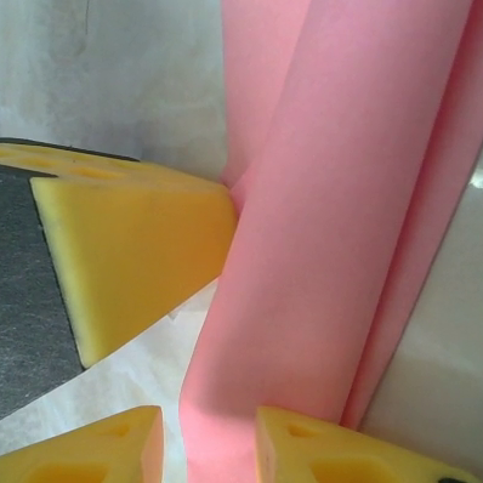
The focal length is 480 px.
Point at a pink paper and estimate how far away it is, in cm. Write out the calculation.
Location: (330, 187)
Opposite edges: (243, 213), (390, 259)
Size in pixels = √((390 - 243)² + (259 - 213)²) = 154 px
Actual size ≈ 2.5 cm
Depth = focal length × actual size / size in pixels = 480 × 2.5 / 154 = 7.8 cm
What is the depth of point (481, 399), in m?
0.07
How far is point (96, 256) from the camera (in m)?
0.07
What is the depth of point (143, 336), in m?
0.15
